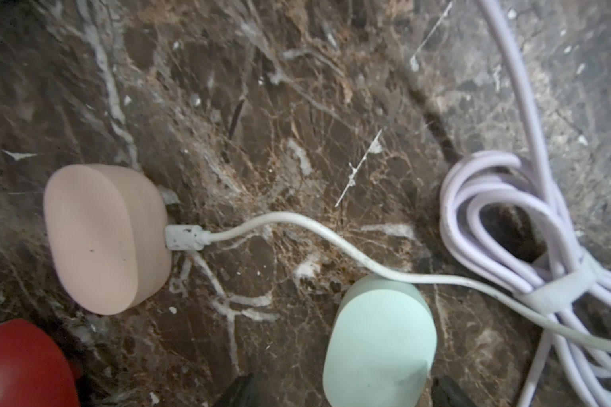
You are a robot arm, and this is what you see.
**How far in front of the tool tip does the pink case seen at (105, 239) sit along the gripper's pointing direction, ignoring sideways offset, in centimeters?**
3.2 centimeters ahead.

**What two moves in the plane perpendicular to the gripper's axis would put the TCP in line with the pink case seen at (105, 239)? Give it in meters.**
The gripper should go 0.095 meters left and 0.040 meters up.

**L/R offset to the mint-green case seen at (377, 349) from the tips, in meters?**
Close to 0.013 meters right.

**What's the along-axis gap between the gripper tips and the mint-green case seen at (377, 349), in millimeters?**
That'd be 11 millimeters.

